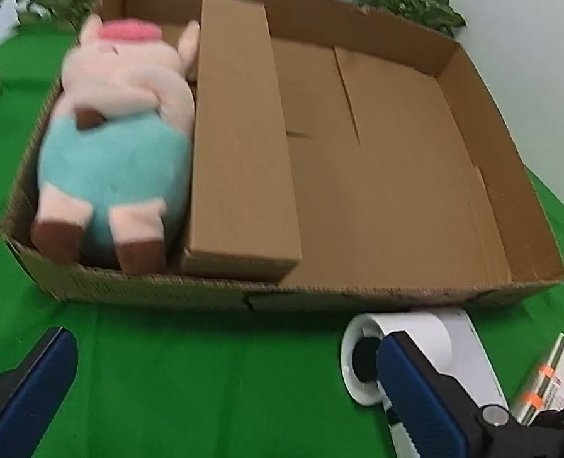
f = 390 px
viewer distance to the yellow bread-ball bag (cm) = not in the image
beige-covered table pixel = no beige-covered table in this image
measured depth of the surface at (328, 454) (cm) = 19.4
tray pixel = (160, 289)
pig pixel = (116, 145)
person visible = no
